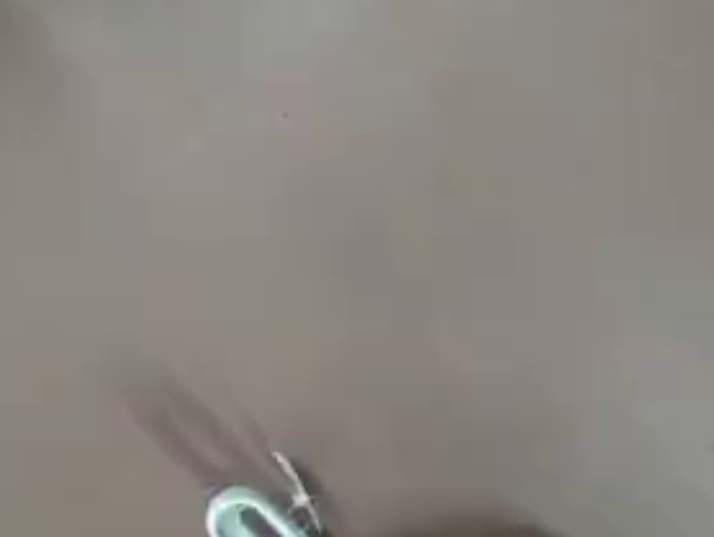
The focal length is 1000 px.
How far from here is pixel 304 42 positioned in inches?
21.32

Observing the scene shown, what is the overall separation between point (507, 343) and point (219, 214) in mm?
173

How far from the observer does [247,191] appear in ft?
1.795

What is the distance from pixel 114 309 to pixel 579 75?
283mm

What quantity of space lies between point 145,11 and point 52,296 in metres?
0.162

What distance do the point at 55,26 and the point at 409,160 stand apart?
203 mm

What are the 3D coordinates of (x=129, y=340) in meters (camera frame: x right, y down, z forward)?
(-0.126, 0.040, 0.553)

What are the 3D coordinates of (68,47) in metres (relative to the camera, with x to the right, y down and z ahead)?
(-0.155, -0.118, 0.541)

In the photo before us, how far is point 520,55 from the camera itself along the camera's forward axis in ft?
1.778

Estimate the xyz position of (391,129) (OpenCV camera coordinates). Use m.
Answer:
(0.019, -0.074, 0.545)

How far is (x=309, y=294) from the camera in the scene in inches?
21.71

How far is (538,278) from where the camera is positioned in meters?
0.551

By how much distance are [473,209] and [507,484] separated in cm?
15.6

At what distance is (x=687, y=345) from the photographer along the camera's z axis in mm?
553

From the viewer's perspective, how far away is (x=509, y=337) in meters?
0.553

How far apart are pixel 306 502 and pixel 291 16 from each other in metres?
0.267

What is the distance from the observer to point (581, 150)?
546mm

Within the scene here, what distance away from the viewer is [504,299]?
55.1cm
